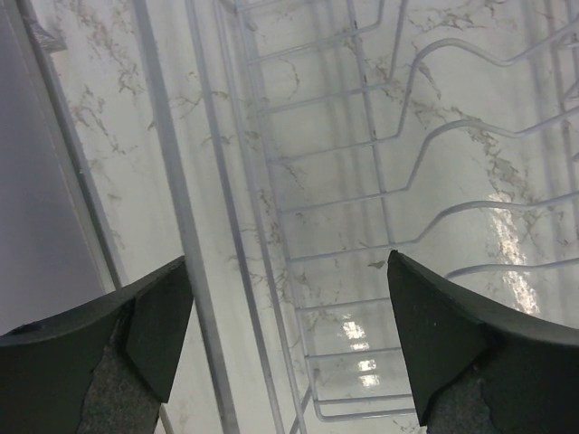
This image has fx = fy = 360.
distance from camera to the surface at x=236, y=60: 8.9 inches
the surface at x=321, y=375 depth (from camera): 9.5 inches
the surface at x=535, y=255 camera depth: 8.5 inches
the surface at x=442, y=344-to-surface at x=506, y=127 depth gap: 4.6 inches
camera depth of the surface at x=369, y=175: 8.8 inches
